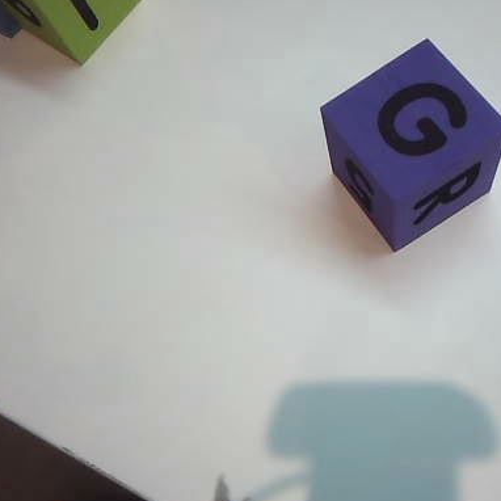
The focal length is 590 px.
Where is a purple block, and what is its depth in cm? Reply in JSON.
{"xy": [417, 139], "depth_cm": 21.7}
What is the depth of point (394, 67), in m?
0.23
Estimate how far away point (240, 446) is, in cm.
24.1
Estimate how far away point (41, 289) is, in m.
0.28
